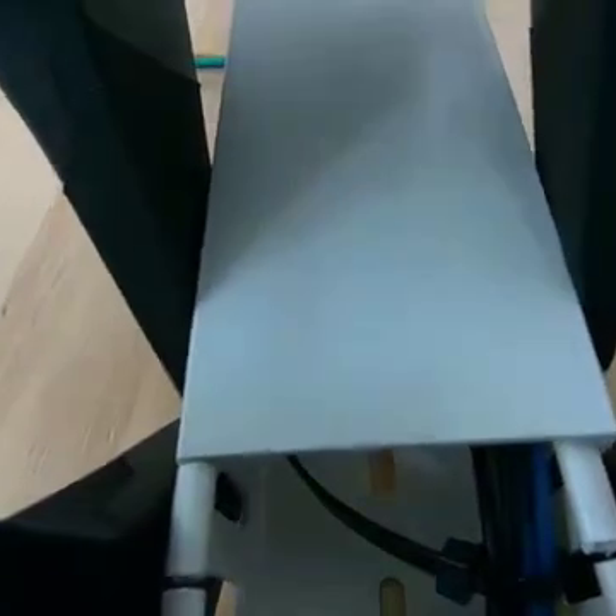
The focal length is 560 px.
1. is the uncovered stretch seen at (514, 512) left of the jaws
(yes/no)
No
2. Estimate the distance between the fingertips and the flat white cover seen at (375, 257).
4.0 centimetres
